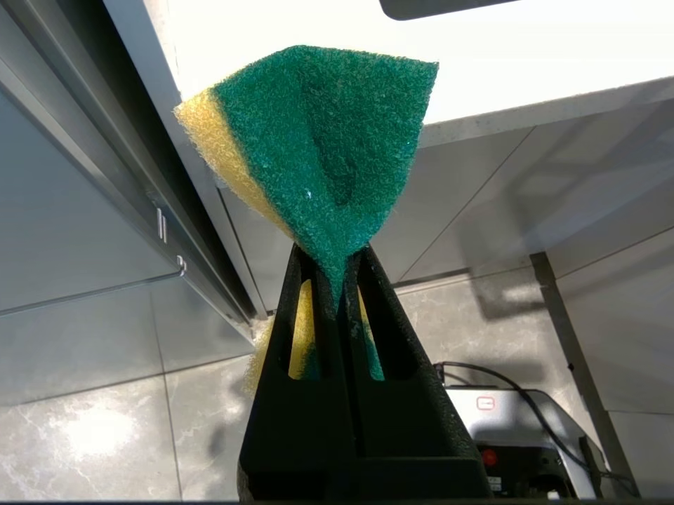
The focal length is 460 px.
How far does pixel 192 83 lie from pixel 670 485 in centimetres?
116.0

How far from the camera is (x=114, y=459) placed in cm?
98.1

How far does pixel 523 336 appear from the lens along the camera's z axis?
3.880ft

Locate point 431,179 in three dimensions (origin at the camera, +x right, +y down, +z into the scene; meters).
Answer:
(0.106, -0.082, 0.530)

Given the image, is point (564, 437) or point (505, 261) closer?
point (564, 437)

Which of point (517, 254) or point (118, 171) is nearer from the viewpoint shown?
point (118, 171)

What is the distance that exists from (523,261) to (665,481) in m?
0.534

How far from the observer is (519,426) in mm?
857

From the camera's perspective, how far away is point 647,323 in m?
0.910

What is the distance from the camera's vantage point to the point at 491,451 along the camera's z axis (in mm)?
834

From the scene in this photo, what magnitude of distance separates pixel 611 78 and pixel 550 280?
0.862m

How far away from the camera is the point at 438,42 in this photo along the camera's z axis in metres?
0.386

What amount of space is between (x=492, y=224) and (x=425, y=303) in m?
0.437

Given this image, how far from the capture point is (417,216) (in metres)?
0.656

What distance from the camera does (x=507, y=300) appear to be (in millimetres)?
1217

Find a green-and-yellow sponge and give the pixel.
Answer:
(322, 146)

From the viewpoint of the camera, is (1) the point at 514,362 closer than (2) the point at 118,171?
No

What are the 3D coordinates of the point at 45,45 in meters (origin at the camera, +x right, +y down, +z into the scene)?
(-0.133, -0.095, 0.196)
